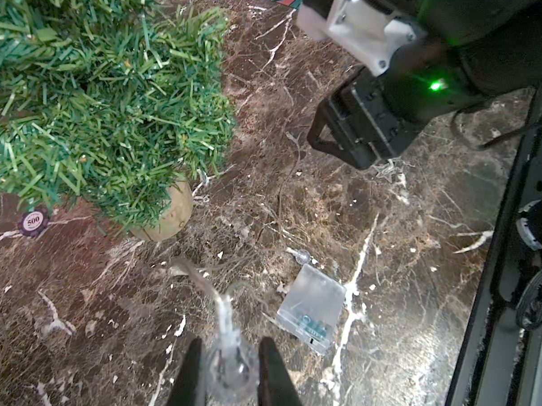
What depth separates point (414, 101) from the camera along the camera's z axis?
0.750 ft

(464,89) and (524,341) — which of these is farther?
(524,341)

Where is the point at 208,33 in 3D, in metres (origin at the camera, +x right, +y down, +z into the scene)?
(-0.039, -0.099, 0.177)

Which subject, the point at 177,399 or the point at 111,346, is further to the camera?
the point at 111,346

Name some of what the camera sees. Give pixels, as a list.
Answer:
- clear battery box (309, 310)

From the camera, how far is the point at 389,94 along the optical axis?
238 mm

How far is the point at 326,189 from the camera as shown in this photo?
1.350 feet

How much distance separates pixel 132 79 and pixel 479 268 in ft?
1.308

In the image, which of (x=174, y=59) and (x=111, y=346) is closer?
(x=174, y=59)

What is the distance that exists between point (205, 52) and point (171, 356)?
28.3 cm

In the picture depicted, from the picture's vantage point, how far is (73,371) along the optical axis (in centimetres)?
30.3

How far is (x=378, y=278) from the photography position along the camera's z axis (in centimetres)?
36.3

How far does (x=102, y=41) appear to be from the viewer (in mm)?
167

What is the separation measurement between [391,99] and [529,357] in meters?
0.280

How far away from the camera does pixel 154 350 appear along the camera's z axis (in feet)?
1.038

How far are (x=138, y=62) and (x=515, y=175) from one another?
469mm

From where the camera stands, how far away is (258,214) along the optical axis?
0.392m

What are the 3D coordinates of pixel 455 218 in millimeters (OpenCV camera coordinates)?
(219, 15, 399)
